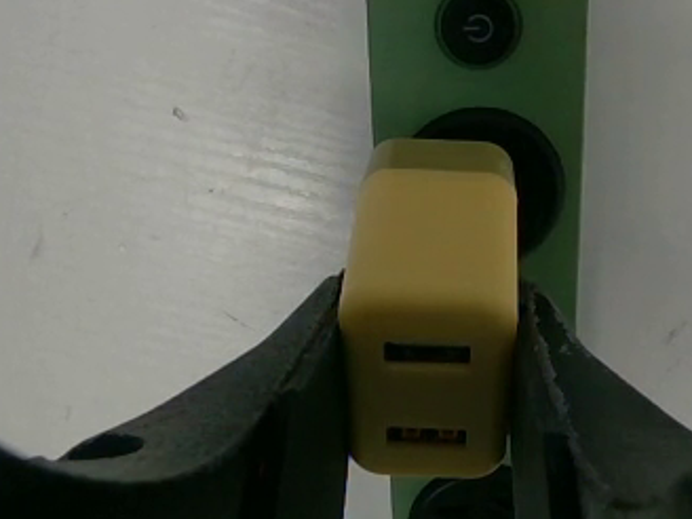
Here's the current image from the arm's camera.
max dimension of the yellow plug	57 mm
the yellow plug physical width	26 mm
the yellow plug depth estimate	124 mm
